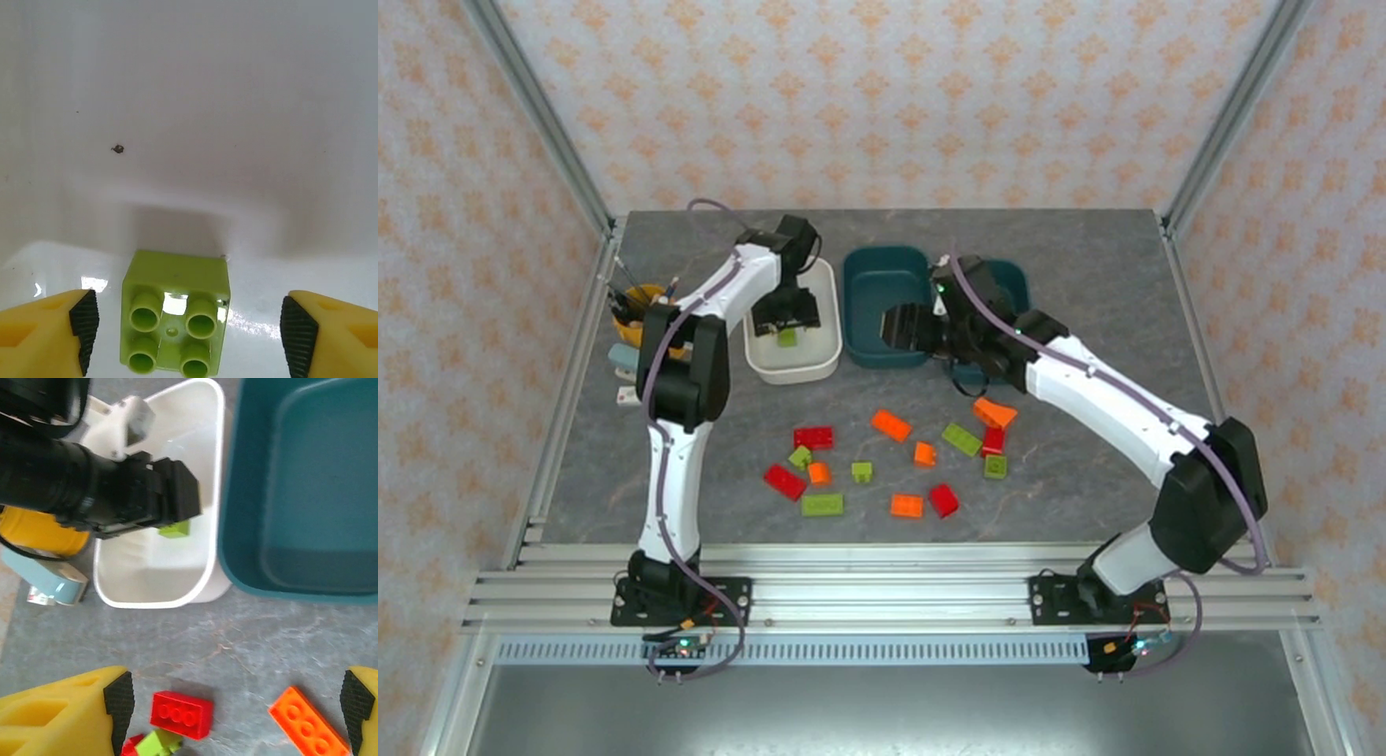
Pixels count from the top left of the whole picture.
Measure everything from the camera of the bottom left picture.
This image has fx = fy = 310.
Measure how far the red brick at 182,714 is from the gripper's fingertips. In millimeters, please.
Roughly 243 millimeters.

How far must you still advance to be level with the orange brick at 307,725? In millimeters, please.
Roughly 101 millimeters.

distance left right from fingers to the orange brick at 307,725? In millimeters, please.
59 millimeters to the right.

